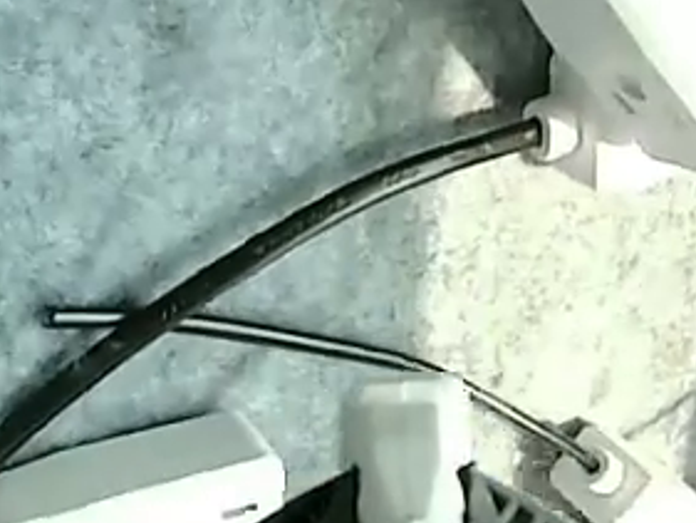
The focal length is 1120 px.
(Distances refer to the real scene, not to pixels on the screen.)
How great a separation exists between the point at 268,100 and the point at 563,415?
0.120m

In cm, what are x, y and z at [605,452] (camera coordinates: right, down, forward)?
(6.0, 4.4, 25.5)

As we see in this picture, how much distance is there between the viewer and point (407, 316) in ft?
0.738

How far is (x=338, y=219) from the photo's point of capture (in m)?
0.196

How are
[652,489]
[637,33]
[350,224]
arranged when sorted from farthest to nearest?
[652,489] > [350,224] > [637,33]

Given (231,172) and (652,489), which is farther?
(652,489)

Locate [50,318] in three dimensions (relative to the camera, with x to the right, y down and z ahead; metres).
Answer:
(-0.047, 0.009, 0.181)

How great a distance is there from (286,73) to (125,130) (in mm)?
28

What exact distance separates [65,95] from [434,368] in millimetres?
93

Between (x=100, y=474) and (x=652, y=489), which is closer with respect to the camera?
(x=100, y=474)

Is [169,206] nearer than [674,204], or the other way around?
[169,206]

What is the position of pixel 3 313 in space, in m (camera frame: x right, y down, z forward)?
(-0.054, 0.008, 0.180)

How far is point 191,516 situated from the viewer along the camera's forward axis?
0.194 meters

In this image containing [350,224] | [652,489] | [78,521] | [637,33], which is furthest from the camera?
[652,489]

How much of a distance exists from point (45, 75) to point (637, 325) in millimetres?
158

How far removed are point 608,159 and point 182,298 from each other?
8.5 cm

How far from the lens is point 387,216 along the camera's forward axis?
21.2 centimetres

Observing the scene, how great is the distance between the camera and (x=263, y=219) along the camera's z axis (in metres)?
0.197

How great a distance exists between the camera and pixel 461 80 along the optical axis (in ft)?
0.679

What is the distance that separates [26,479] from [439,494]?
3.82 inches

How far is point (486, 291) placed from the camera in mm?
234

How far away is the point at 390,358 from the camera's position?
0.727 ft

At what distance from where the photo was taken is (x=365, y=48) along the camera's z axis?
0.634ft
